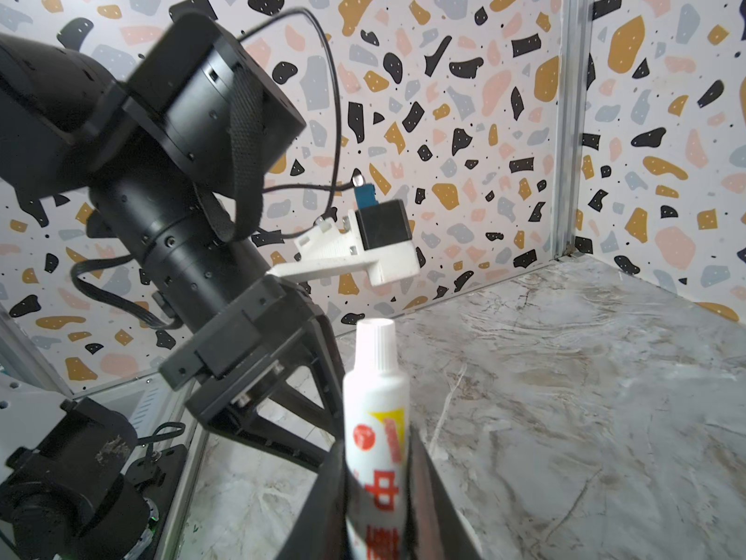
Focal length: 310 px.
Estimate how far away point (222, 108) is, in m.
0.148
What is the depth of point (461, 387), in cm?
40.9
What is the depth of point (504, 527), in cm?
27.3
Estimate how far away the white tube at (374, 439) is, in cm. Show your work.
Actual size ≈ 1.6 cm
Edge pixels: (344, 439), (407, 439)
Size in pixels = 407 − 344 = 63 px
Distance from the camera = focal length × actual size ÷ size in pixels = 310 × 1.6 ÷ 63 = 7.9 cm
